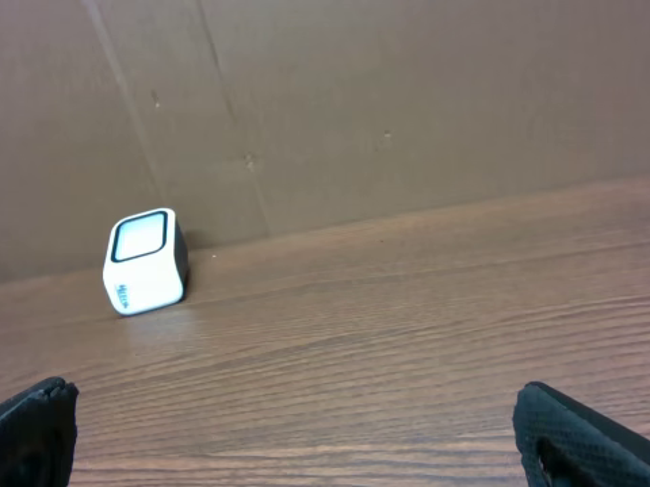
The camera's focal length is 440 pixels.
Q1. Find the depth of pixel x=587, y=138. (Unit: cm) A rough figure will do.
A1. 56 centimeters

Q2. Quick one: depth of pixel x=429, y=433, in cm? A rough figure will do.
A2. 30 centimeters

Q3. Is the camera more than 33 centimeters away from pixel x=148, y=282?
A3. yes

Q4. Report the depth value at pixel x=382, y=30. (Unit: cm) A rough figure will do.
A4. 52 centimeters

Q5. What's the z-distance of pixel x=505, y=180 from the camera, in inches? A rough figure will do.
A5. 23 inches

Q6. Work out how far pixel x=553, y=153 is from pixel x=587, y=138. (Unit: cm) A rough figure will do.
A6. 4 centimeters

